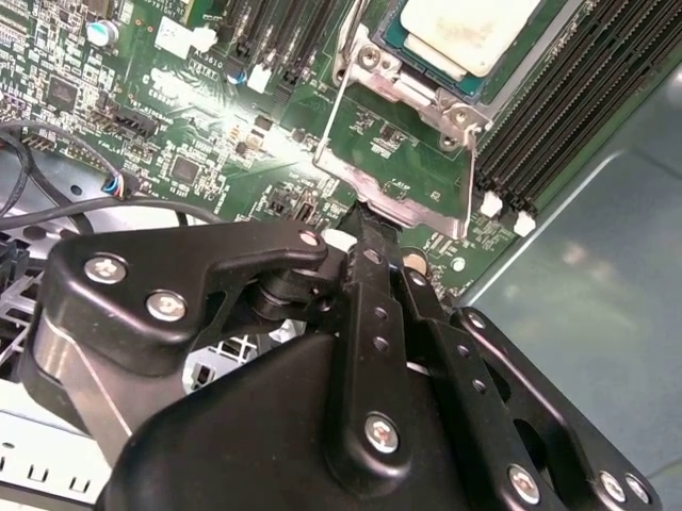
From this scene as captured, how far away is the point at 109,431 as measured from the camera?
61 mm

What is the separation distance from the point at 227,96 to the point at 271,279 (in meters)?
0.110

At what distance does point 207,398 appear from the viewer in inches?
2.44

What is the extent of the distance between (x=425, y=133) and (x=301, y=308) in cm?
11.5

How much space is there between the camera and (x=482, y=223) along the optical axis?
0.708 ft

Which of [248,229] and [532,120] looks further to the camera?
[532,120]

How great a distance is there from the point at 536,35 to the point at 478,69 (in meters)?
0.027

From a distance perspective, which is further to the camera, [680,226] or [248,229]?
[680,226]

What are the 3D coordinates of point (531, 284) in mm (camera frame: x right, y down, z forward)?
(91, 15, 200)

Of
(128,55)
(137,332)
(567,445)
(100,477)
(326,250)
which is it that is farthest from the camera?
(100,477)

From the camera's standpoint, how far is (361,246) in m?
0.129

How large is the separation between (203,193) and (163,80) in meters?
0.053

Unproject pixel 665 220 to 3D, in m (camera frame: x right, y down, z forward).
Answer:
(0.119, -0.012, 0.153)

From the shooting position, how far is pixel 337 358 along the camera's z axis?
0.080 m

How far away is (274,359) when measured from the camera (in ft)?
0.247

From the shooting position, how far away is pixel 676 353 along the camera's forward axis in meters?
0.131

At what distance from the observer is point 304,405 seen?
6.9cm

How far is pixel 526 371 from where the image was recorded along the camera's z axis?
0.106 m

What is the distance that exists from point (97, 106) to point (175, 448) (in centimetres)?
18.0

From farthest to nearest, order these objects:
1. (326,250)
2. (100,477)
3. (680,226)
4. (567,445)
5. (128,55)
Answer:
(100,477)
(128,55)
(680,226)
(326,250)
(567,445)

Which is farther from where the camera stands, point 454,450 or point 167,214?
point 167,214

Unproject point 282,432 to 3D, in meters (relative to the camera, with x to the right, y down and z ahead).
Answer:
(-0.008, 0.026, 0.062)
